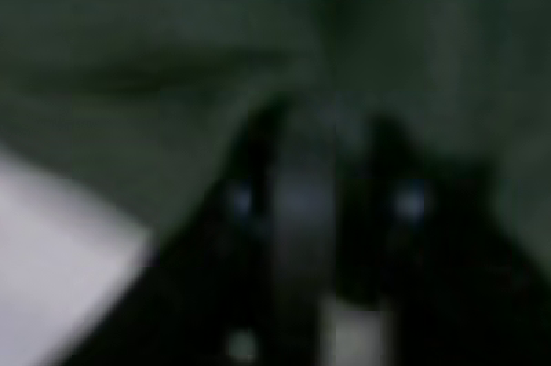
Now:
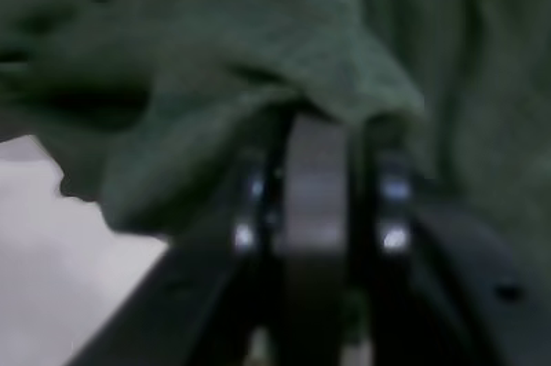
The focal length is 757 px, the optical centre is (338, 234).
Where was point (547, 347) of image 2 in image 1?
on the gripper
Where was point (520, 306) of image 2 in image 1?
on the gripper
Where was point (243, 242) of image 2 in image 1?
on the gripper
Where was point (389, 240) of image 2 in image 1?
on the gripper
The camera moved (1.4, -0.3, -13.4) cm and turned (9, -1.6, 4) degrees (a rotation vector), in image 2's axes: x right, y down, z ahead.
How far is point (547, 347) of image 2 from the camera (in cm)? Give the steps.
Same point in image 1: it moves with the camera, so can't triangulate
Estimated depth ~ 7.4 cm
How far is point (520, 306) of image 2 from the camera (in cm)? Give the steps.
Same point in image 1: it moves with the camera, so can't triangulate
Estimated depth ~ 8.0 cm
